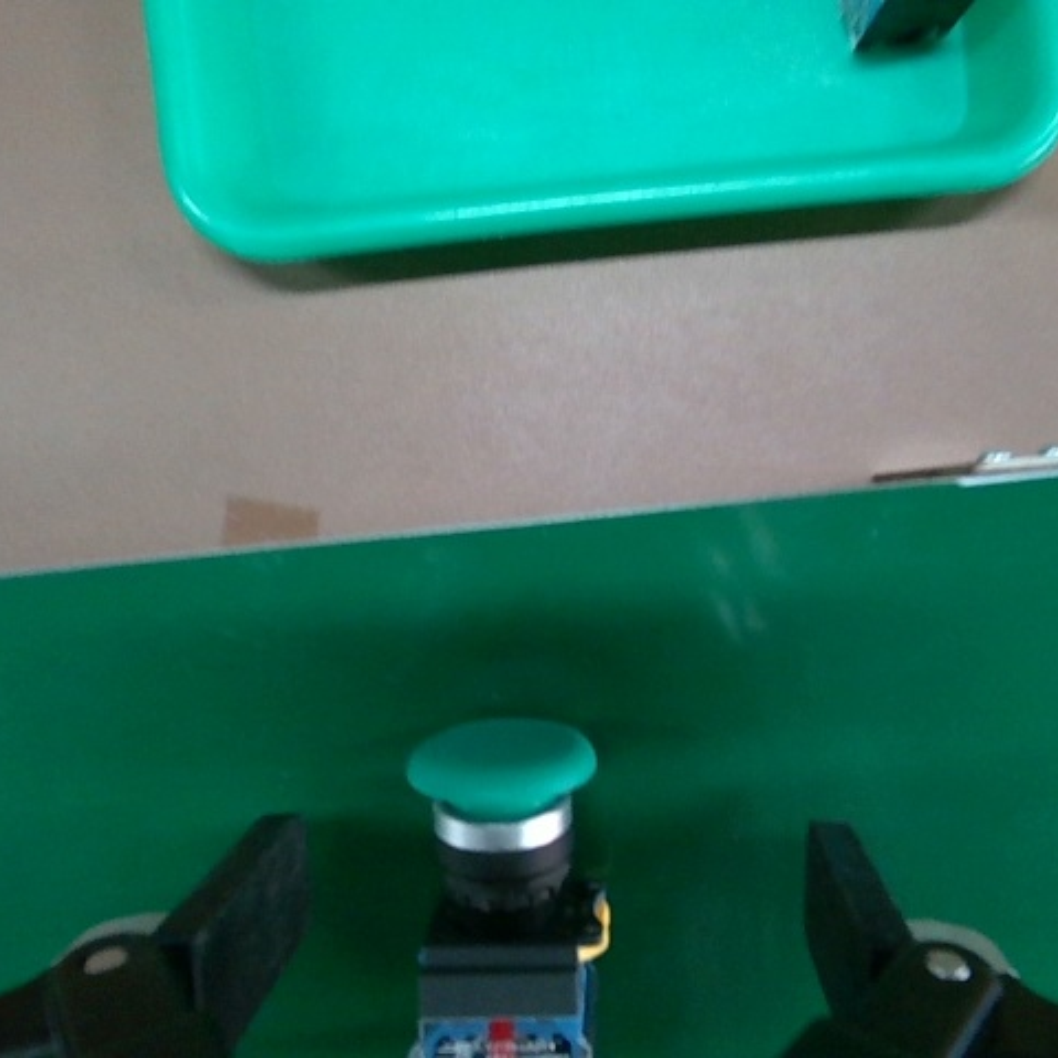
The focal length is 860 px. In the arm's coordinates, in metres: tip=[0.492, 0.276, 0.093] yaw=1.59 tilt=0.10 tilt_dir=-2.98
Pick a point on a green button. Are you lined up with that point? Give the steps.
Green button: pixel (499, 882)
Spot straight below the gripper: (565, 838)
Error right in the picture ≈ -0.012 m
Error up in the picture ≈ -0.007 m
Picture right, in the arm's axes = (cos(yaw), sin(yaw)) = (cos(1.59), sin(1.59)) = (-0.019, 1.000)
Picture up, in the arm's axes = (-sin(yaw), cos(yaw)) = (-1.000, -0.019)
Move = error right · picture right + error up · picture up = -0.012 · (-0.019, 1.000) + (-0.007) · (-1.000, -0.019) = (0.007, -0.012) m
New position = tip + move = (0.492, 0.276) + (0.007, -0.012) = (0.499, 0.264) m
Distance to move = √(0.007² + (-0.012)²) = 0.014 m
Lined up (within 0.02 m)? 0.014 < 0.02, so yes
